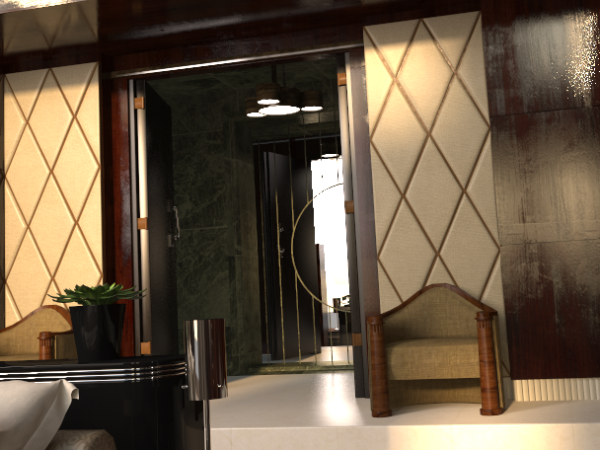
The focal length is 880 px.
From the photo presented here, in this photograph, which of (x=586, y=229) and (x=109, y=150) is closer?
(x=586, y=229)

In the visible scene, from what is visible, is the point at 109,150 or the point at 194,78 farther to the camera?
the point at 194,78

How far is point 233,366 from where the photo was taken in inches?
243

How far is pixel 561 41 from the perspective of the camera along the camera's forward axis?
13.2ft

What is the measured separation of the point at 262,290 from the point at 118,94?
212 centimetres

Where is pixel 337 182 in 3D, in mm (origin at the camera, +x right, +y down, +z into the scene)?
(278, -314, 6373)

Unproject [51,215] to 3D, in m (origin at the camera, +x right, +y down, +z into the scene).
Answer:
(-1.36, -0.05, 4.83)

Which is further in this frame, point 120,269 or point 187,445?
point 120,269

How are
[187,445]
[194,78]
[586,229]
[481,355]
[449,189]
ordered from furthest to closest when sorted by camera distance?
[194,78] > [449,189] > [586,229] > [481,355] > [187,445]

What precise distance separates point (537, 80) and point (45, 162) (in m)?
2.67

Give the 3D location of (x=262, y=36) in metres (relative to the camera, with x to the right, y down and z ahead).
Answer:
(-0.20, -1.02, 4.68)

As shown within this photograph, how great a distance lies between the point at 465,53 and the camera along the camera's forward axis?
4.24 meters

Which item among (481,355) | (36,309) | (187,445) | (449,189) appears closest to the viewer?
(187,445)

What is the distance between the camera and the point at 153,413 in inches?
86.6

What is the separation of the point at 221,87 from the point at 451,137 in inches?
94.8

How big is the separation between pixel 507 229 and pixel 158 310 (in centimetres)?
206

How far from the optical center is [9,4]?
4125mm

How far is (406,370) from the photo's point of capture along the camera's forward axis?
3770mm

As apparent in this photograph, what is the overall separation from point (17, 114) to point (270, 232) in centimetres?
218

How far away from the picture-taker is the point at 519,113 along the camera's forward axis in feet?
13.3

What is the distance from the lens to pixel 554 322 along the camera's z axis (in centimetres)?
396

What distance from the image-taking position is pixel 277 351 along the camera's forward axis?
6417mm

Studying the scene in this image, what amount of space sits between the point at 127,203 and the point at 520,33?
228 cm
